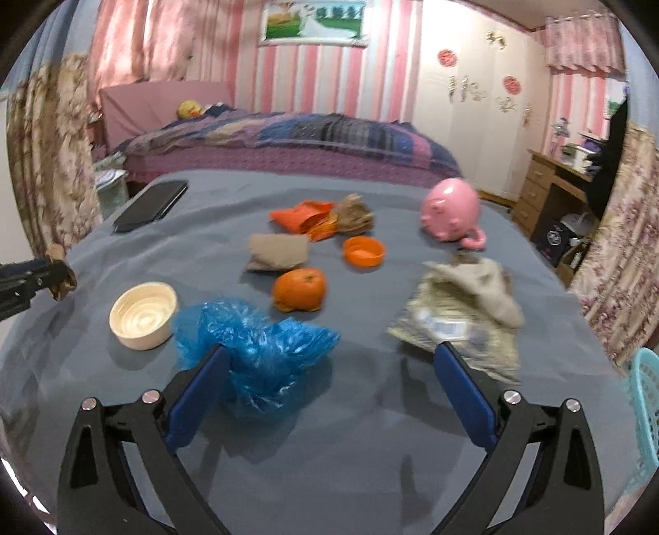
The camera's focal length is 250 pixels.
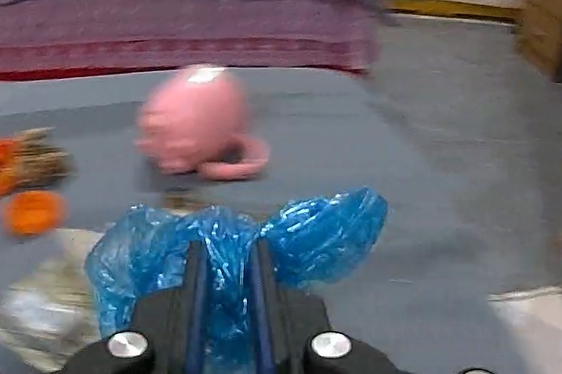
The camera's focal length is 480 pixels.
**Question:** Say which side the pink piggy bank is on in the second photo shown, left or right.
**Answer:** Left.

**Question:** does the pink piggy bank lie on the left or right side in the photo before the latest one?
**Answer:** Right.

